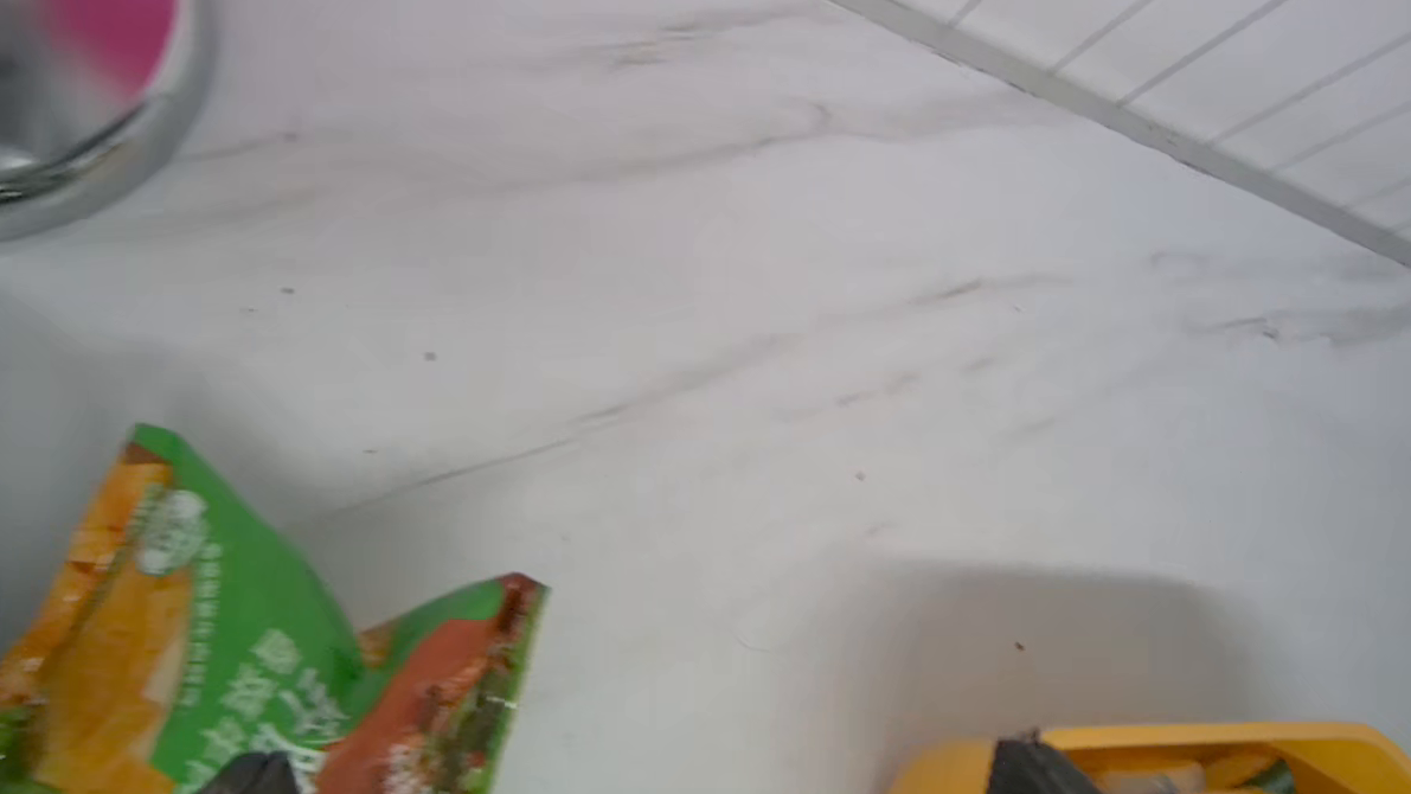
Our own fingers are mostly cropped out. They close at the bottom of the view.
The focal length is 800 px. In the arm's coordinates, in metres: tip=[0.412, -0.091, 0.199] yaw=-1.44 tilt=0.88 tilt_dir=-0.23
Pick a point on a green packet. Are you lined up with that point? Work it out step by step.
Green packet: at (190, 657)
Going straight down, the gripper lands at: (430, 696)
Gap right in the image: about -0.058 m
Gap up in the image: about 0.010 m
Image right, in the arm's axes = (cos(yaw), sin(yaw)) = (cos(-1.44), sin(-1.44)) = (0.130, -0.991)
Image up, in the arm's axes = (-sin(yaw), cos(yaw)) = (0.991, 0.130)
Move = gap right * image right + gap up * image up = -0.058 * (0.130, -0.991) + 0.010 * (0.991, 0.130) = (0.002, 0.059) m
Target = tip + move = (0.412, -0.091) + (0.002, 0.059) = (0.414, -0.032) m
Length of the move = sqrt(0.002^2 + 0.059^2) = 0.059 m
Lined up (within 0.02 m)? 0.059 >= 0.02, so no
